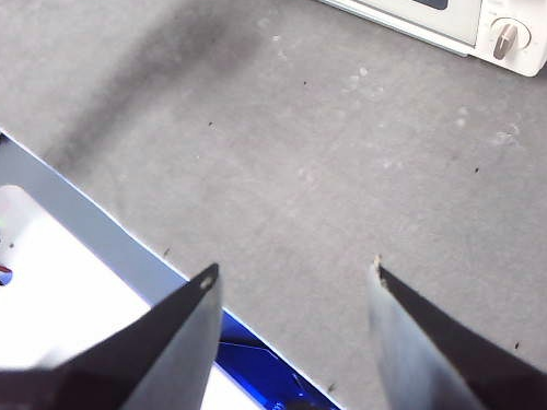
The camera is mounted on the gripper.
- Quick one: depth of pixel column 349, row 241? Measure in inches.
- Looks like 19.1 in.
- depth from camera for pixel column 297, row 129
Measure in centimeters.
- 54.7 cm.
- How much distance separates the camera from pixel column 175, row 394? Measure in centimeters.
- Maybe 9.6 cm.
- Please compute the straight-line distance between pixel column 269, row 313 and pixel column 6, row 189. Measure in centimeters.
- Straight line: 37.1 cm.
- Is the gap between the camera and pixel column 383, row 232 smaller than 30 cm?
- No.
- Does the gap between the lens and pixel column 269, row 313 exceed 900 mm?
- No.
